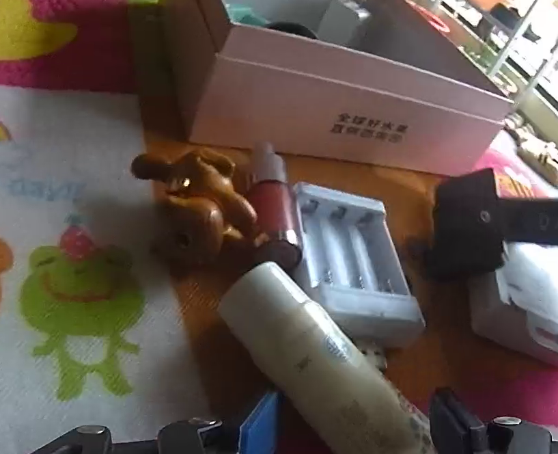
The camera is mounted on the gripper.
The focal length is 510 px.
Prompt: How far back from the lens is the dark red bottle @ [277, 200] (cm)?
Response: 20.4 centimetres

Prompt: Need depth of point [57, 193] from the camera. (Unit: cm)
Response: 19.7 centimetres

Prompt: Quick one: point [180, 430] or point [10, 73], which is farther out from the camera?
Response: Point [10, 73]

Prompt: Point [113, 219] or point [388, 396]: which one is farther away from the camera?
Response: Point [113, 219]

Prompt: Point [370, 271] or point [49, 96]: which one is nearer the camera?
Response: Point [370, 271]

